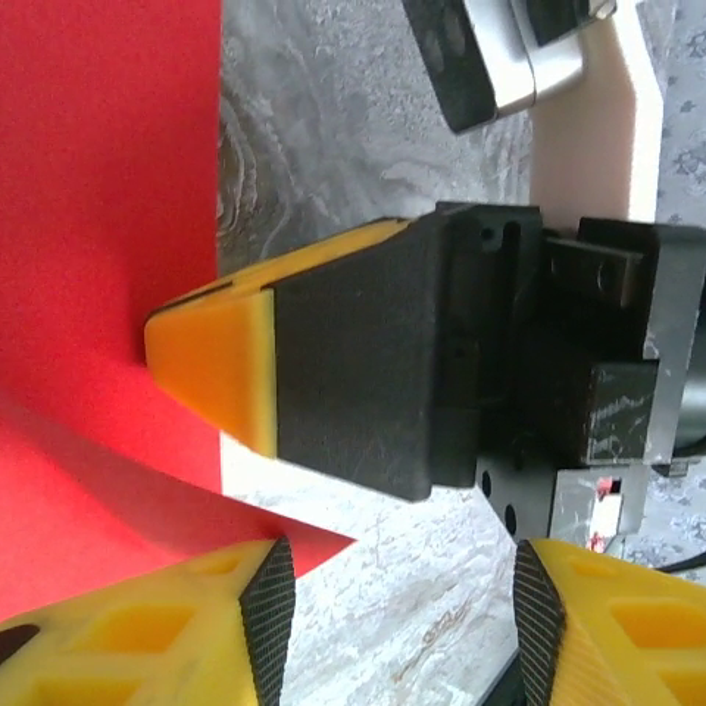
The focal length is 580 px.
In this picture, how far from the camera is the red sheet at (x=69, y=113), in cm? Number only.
11.4
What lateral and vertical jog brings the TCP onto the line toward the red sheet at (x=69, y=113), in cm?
left: 6.7, up: 6.6
